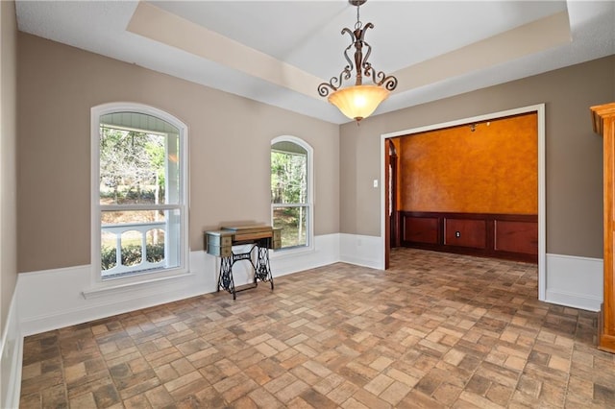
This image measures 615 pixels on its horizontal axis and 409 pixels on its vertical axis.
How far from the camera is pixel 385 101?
4.50 m

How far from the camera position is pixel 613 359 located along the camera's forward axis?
7.43 feet

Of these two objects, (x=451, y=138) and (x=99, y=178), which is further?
(x=451, y=138)

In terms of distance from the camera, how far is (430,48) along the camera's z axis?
357cm

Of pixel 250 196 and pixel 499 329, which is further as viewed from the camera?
pixel 250 196

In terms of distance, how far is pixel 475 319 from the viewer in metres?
3.05

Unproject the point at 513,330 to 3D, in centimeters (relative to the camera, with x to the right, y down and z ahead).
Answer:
(192, 118, 278)

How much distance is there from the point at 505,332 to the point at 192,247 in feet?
11.5

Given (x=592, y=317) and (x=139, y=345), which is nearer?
(x=139, y=345)

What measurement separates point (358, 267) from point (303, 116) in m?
2.86

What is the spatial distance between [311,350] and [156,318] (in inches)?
68.7

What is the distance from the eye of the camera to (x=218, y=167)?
407 centimetres

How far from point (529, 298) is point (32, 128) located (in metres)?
5.66

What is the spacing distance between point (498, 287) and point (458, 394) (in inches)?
111

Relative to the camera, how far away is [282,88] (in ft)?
13.2

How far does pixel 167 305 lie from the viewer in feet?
11.4

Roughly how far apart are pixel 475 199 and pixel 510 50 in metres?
3.90

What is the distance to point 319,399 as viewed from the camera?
1.83 m

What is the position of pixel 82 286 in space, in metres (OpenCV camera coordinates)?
(-2.26, 0.83, 3.00)

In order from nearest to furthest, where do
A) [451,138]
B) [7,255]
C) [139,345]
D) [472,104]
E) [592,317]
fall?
[7,255]
[139,345]
[592,317]
[472,104]
[451,138]

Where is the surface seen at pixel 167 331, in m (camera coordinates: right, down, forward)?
(-1.31, 1.19, 2.79)

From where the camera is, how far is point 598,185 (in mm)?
3217

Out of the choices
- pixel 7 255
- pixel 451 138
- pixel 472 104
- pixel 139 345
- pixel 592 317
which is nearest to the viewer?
pixel 7 255
